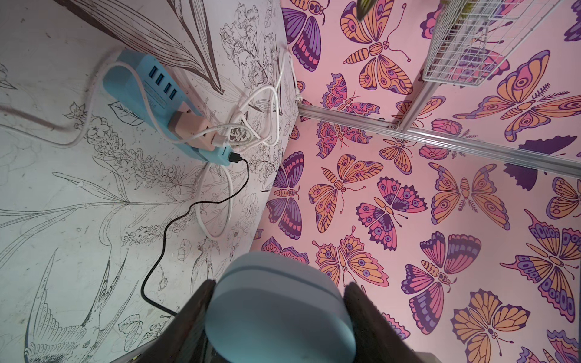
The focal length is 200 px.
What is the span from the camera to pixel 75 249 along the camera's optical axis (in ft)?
0.704

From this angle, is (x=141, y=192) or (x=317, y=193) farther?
(x=317, y=193)

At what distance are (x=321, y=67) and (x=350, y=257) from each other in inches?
23.29

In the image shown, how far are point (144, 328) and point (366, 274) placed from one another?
589 mm

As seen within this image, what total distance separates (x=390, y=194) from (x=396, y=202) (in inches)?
1.28

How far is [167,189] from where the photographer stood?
0.310m

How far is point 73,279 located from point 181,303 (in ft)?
0.806

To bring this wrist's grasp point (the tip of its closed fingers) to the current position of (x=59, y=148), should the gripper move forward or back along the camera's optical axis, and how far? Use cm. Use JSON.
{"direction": "forward", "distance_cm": 7.0}

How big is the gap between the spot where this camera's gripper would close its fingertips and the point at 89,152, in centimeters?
23.4

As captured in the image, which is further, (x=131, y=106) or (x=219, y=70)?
(x=219, y=70)

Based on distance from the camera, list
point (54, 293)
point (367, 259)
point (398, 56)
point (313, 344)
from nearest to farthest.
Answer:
1. point (313, 344)
2. point (54, 293)
3. point (398, 56)
4. point (367, 259)

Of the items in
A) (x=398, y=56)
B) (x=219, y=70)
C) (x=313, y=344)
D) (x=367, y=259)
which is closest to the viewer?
(x=313, y=344)

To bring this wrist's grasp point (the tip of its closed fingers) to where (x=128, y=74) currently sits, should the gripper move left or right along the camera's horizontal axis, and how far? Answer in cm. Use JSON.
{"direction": "left", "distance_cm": 14.5}

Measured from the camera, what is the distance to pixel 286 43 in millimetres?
570

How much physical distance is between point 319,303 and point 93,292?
1.002 feet

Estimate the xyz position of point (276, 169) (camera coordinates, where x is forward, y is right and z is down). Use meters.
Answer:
(0.774, -0.017, -0.029)

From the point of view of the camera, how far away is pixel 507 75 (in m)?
0.477

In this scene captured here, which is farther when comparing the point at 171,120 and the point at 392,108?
the point at 392,108

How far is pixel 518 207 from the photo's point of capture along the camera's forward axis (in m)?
0.602

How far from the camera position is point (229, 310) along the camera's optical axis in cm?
7.6

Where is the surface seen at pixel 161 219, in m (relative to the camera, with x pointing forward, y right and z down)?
(0.314, -0.184, 0.060)

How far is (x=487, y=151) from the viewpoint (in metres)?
0.666

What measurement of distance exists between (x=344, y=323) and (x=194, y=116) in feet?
0.782

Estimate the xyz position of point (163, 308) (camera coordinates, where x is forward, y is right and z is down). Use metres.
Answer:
(0.371, -0.213, 0.223)

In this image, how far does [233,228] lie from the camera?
0.555 metres

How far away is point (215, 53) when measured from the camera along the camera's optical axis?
32.9cm

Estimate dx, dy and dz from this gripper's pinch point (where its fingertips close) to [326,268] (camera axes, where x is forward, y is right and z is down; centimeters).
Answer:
(58.7, 15.4, 23.4)
